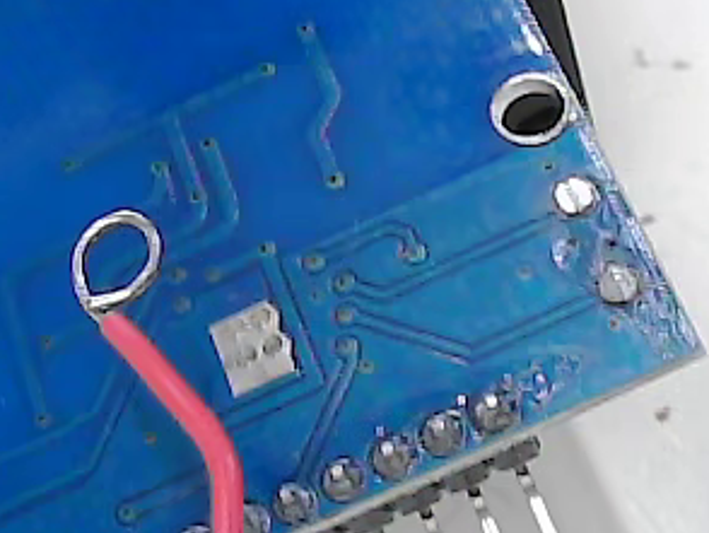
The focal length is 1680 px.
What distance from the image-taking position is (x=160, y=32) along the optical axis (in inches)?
7.24

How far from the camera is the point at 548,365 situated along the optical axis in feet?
0.51

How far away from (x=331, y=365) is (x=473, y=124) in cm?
2.8

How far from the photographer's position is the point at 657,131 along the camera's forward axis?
9.45 inches

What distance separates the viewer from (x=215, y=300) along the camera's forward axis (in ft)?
0.55

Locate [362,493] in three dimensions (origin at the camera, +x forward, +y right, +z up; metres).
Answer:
(0.156, 0.001, -0.021)

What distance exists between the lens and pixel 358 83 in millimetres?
173

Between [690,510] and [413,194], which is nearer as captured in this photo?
[413,194]

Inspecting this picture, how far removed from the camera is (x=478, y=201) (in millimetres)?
163

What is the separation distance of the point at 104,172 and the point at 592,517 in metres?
0.08

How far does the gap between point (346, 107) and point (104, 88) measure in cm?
3.0

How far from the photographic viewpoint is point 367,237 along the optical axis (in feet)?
0.54

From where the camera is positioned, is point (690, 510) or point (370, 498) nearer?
point (370, 498)

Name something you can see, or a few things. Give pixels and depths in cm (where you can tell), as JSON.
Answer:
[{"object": "ring terminal", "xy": [114, 259]}, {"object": "board", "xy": [182, 34], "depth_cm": 18.3}]

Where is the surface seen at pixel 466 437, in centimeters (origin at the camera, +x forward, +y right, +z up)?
(15.4, 1.0, -1.6)

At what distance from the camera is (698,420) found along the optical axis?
0.22 meters
